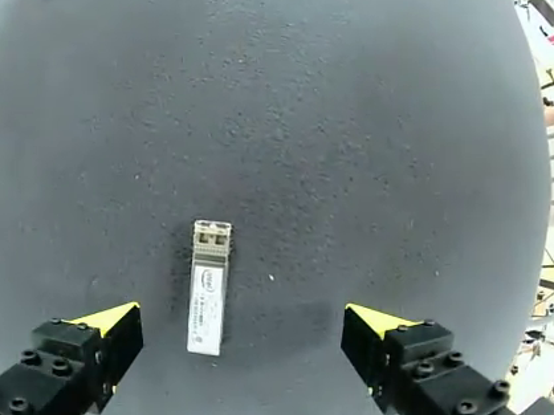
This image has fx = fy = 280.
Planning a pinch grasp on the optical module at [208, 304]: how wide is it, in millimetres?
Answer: 14mm.
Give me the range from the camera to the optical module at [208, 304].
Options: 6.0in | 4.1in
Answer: 4.1in
